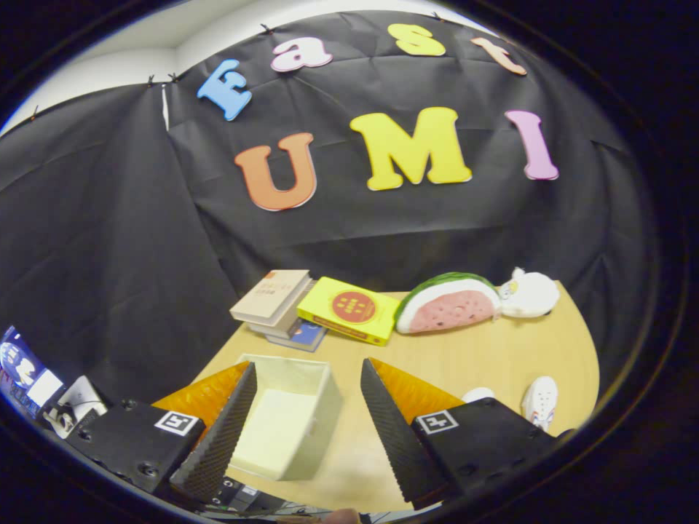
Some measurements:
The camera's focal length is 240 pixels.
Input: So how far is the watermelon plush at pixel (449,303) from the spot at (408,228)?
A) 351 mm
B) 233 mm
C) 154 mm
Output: A) 351 mm
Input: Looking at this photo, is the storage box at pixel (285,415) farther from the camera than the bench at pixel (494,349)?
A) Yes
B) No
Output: B) No
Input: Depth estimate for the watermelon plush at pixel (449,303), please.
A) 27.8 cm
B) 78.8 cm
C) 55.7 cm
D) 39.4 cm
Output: C) 55.7 cm
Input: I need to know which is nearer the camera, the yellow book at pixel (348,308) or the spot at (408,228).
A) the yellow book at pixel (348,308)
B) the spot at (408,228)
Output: A) the yellow book at pixel (348,308)
